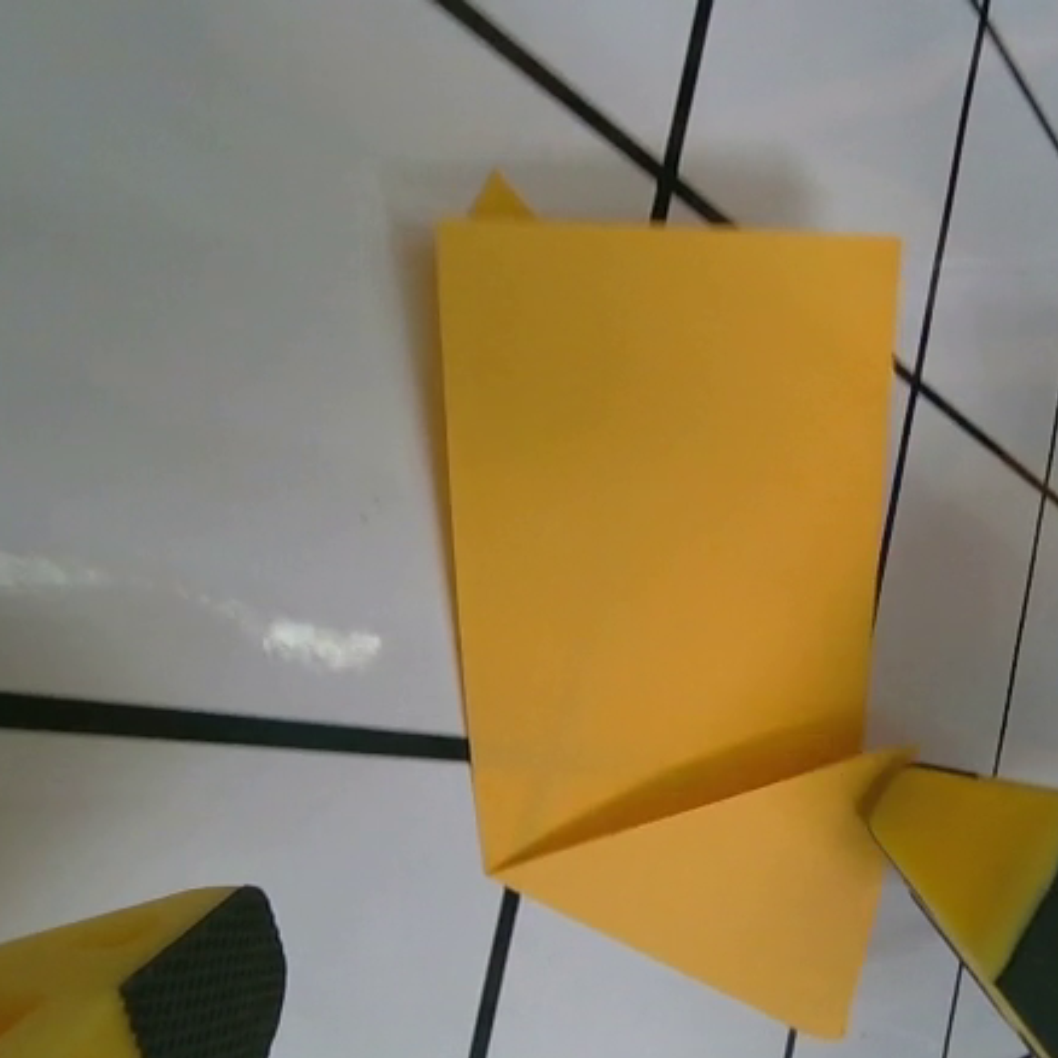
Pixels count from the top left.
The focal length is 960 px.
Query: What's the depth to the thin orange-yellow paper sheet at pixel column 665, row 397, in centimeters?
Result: Somewhere near 15.7 centimeters.
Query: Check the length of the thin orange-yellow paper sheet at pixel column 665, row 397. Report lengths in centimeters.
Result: I make the thin orange-yellow paper sheet at pixel column 665, row 397 about 13.6 centimeters.
